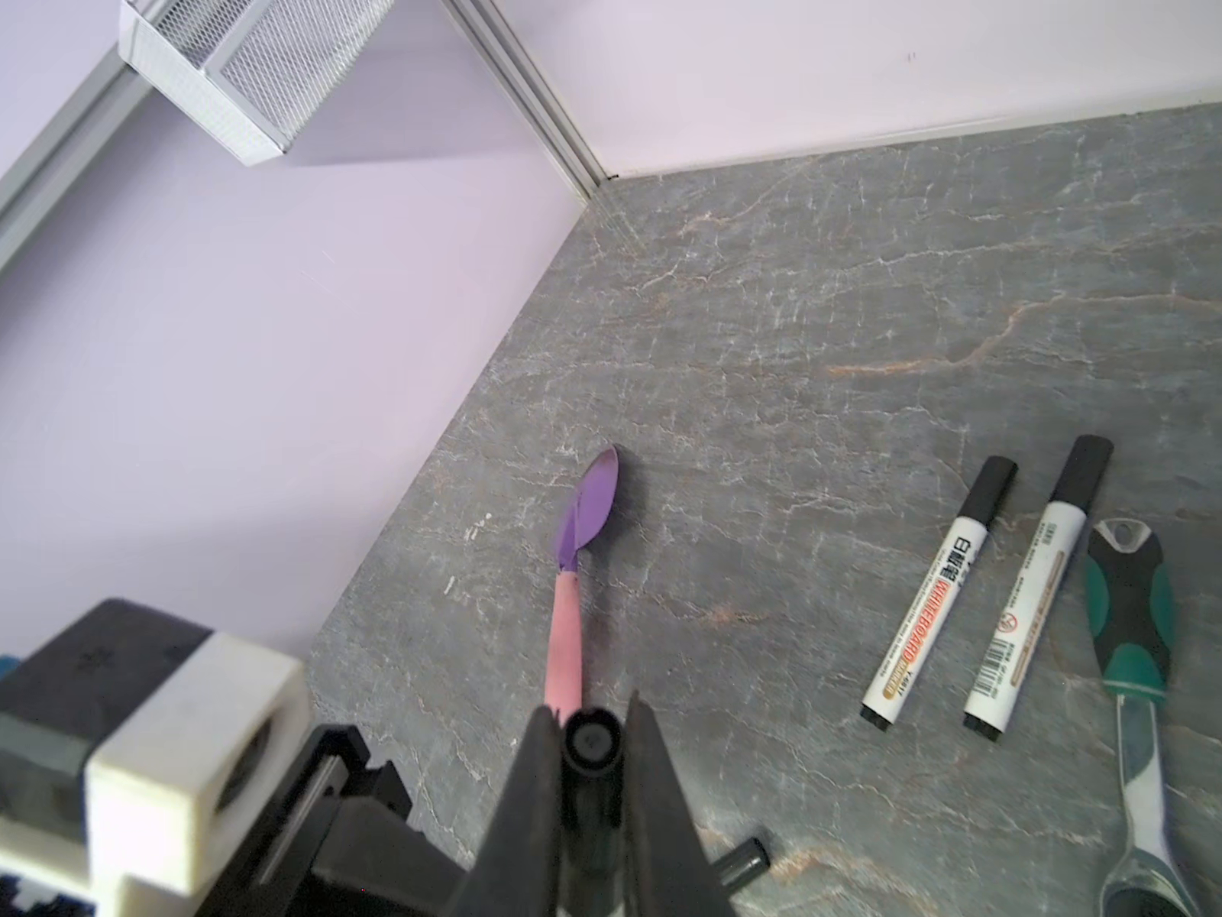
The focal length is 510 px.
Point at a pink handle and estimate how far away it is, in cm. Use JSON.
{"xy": [566, 638], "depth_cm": 34.3}
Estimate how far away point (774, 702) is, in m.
0.272
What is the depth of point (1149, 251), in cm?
26.2
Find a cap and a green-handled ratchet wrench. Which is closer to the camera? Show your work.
Cap: at (999, 469), depth: about 25.5 cm
Green-handled ratchet wrench: at (1131, 606), depth: about 19.8 cm
Depths: 19.8 < 25.5
Closer: green-handled ratchet wrench
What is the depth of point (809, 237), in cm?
40.5
